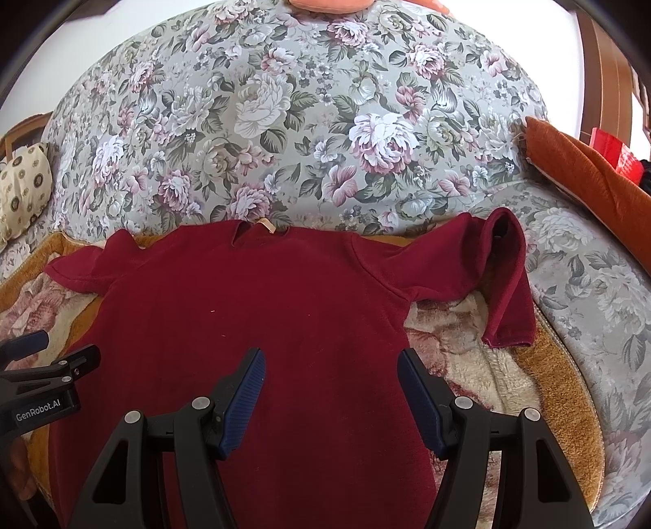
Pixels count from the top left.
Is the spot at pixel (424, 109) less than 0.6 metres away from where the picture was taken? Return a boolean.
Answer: True
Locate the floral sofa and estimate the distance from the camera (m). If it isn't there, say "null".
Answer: (305, 122), 0.362 metres
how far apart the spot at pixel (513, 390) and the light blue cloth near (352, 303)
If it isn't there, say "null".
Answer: null
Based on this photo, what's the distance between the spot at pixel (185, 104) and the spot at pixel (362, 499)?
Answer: About 0.621 metres.
